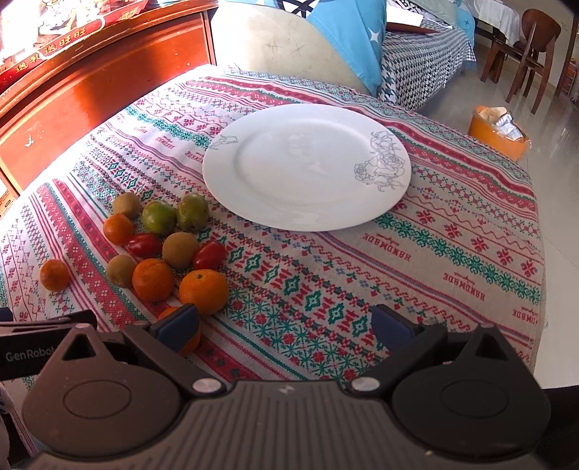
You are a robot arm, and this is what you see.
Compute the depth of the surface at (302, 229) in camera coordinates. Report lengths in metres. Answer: It's 0.193 m away.
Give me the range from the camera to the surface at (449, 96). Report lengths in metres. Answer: Approximately 1.159 m.
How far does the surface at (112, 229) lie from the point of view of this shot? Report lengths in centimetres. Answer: Its depth is about 19.4 cm.
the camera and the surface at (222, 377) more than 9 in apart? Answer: no
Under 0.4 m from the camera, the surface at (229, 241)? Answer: yes
